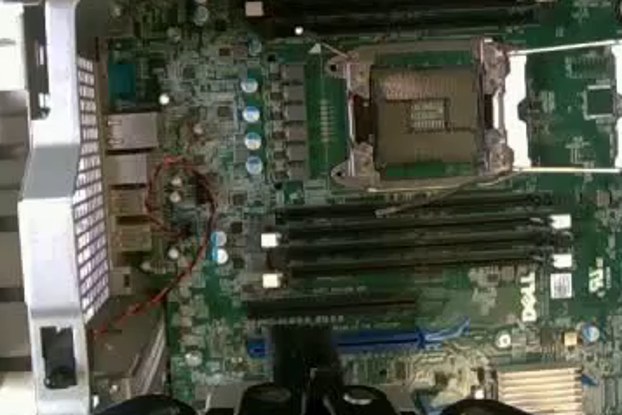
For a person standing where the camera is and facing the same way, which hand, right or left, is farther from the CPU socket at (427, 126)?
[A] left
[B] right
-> [A] left
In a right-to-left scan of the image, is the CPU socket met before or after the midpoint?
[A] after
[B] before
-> [B] before
